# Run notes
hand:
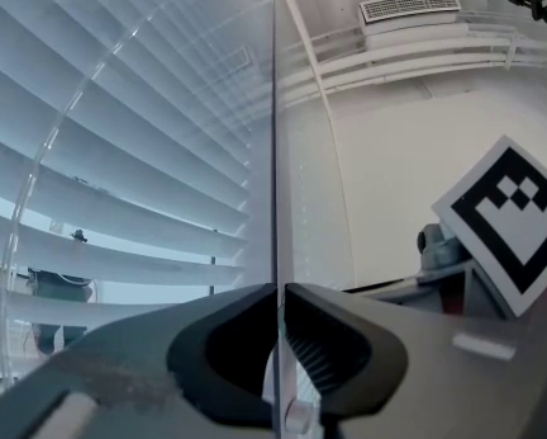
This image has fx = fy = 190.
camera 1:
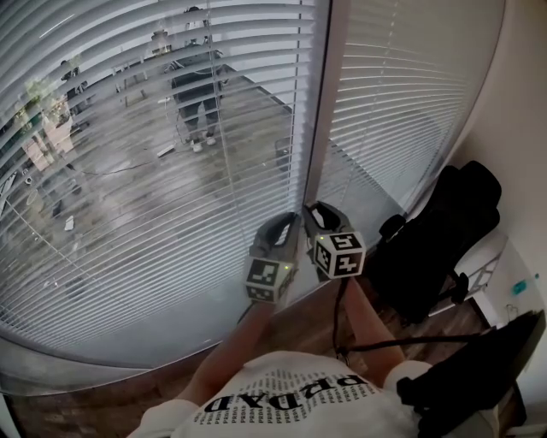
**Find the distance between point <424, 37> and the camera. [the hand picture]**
90 cm

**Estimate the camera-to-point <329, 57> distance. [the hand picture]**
154 cm

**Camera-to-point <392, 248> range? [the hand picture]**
128 cm

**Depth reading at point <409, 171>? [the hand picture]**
134 cm

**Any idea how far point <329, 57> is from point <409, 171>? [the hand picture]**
146 cm

